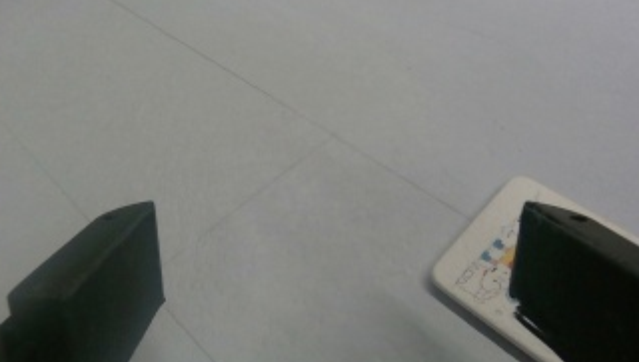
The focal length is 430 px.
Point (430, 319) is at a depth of 130 millimetres.
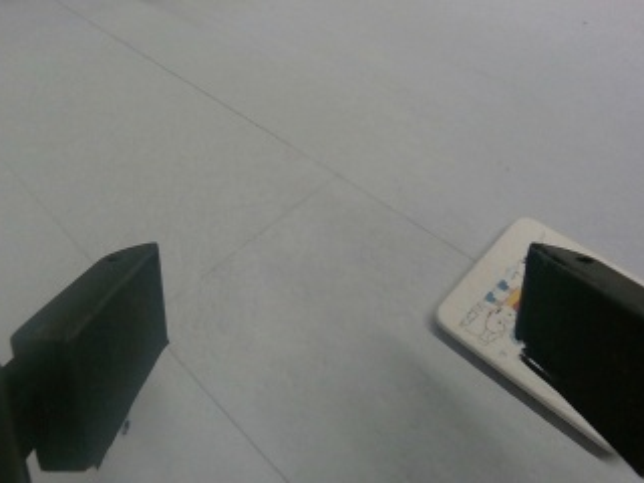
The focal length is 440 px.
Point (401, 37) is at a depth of 253 millimetres.
